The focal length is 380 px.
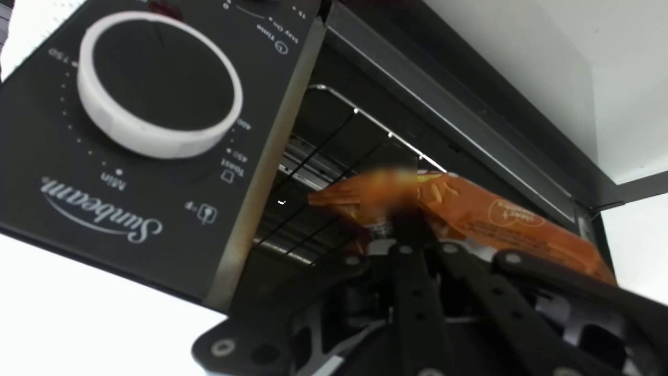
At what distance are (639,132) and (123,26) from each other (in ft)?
0.95

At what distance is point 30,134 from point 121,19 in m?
0.04

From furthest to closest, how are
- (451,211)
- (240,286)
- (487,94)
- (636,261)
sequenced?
1. (636,261)
2. (487,94)
3. (451,211)
4. (240,286)

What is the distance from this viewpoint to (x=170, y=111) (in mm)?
104

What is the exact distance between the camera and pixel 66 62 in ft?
0.35

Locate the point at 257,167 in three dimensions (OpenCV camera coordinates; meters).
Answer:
(-0.029, -0.008, 0.138)

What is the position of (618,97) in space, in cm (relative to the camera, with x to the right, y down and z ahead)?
(16.9, -5.6, 23.0)

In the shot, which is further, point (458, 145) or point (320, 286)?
point (458, 145)

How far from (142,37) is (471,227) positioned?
0.419 feet

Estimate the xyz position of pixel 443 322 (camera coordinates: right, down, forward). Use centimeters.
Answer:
(2.4, 3.0, 8.6)

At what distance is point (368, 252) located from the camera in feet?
0.45

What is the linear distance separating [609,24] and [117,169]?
0.23 m

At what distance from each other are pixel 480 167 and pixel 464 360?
0.21 meters

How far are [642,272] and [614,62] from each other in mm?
223

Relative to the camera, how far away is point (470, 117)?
0.26 m

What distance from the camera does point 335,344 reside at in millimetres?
116

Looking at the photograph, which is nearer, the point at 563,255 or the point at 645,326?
the point at 645,326

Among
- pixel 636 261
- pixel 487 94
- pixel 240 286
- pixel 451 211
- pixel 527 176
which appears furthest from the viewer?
pixel 636 261

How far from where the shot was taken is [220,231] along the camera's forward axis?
119 mm

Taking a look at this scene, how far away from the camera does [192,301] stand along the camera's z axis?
0.352 feet

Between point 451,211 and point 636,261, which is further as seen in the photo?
point 636,261

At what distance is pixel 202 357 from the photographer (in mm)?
81

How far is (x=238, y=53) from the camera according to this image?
0.15 meters
